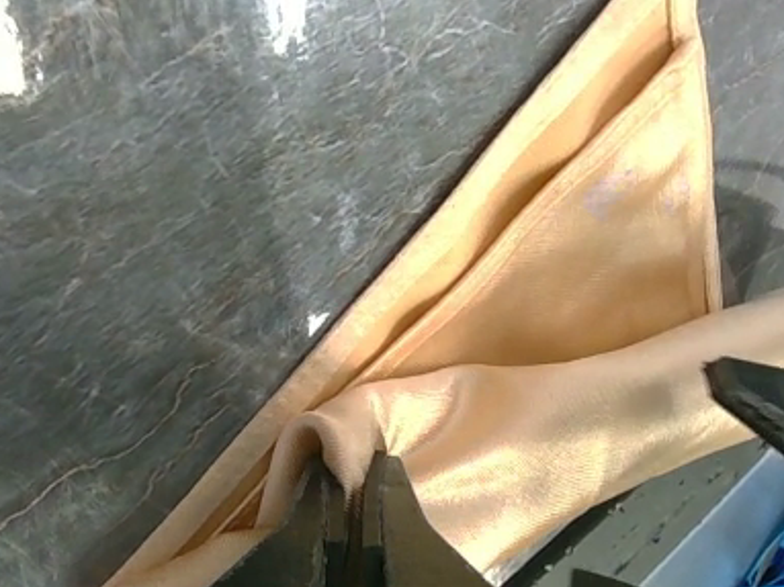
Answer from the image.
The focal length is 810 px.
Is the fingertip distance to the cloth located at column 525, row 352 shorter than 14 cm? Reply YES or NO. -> YES
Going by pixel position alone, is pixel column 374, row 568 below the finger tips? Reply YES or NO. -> YES
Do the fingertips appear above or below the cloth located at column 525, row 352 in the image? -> below
